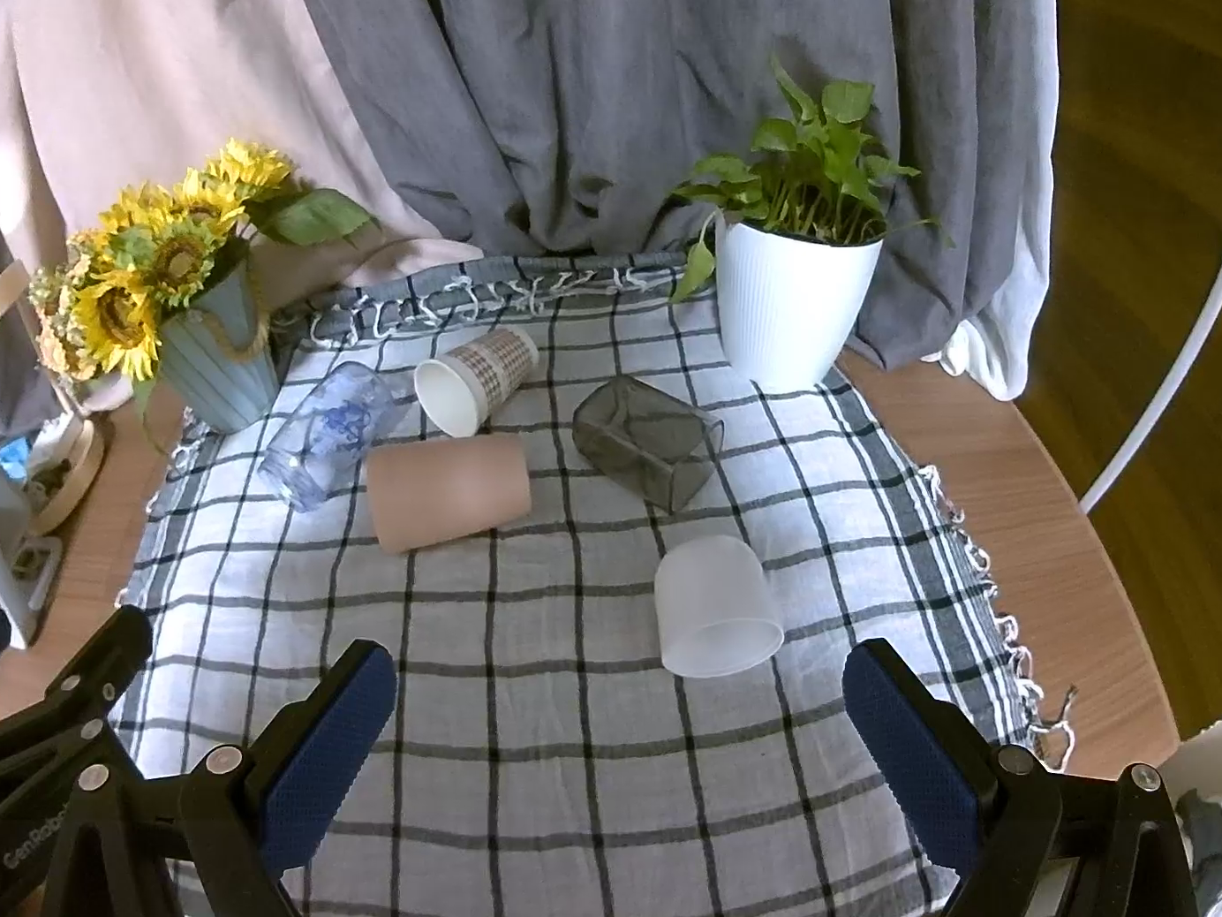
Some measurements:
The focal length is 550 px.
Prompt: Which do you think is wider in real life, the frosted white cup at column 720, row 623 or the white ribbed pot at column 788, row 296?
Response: white ribbed pot

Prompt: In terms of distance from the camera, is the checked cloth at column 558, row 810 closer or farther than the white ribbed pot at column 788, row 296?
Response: closer

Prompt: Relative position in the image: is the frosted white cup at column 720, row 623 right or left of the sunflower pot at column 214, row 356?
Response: right

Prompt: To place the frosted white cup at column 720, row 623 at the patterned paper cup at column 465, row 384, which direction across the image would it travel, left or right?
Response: left

